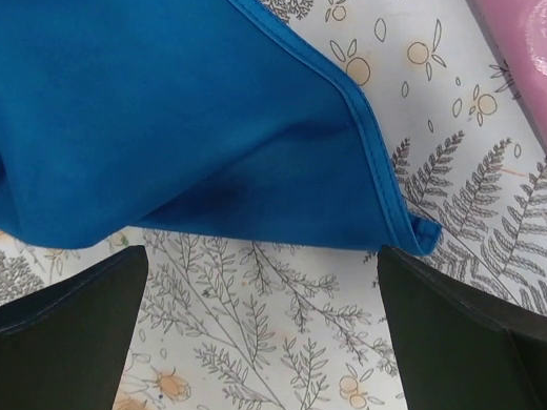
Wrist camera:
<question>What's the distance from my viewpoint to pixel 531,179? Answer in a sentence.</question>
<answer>It's about 167 mm away.</answer>
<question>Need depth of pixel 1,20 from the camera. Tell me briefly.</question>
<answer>Around 151 mm.</answer>
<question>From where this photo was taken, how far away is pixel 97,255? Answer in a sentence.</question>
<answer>The depth is 223 mm.</answer>
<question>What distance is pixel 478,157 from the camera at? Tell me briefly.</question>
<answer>Somewhere near 169 mm.</answer>
